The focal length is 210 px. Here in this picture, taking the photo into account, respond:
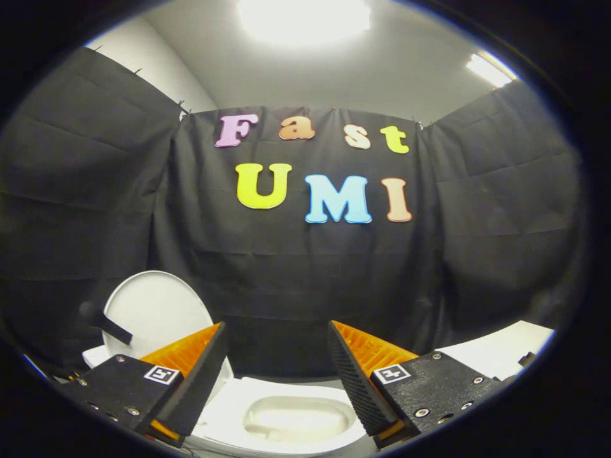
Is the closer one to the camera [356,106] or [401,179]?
[401,179]

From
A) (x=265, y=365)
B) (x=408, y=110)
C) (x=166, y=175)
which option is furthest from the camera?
(x=408, y=110)

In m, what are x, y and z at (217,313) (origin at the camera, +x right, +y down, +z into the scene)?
(-0.422, 0.479, 0.880)

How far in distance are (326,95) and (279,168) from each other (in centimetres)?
187.3

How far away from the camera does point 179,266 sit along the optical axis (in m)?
0.929

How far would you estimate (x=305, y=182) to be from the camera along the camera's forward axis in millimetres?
1117

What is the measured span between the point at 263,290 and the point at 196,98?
2.569m

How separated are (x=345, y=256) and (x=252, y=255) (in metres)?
0.459

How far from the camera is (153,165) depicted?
0.968m

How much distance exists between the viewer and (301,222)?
1051 mm

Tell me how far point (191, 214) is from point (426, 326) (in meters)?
1.512

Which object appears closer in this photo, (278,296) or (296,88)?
(278,296)

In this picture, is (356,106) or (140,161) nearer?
(140,161)

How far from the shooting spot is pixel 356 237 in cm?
104.9

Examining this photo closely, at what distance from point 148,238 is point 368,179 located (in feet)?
4.301

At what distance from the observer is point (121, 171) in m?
0.721

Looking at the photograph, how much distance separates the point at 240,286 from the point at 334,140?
1111 millimetres

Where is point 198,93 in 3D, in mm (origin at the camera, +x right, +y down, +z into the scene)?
(-1272, -2012, 1846)

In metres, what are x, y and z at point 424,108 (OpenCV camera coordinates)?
(1.523, -1.703, 1.830)

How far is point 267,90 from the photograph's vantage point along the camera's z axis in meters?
2.156

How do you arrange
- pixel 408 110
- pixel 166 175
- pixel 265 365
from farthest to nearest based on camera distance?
pixel 408 110 → pixel 166 175 → pixel 265 365

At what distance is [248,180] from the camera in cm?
110.4

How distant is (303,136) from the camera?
1.207m
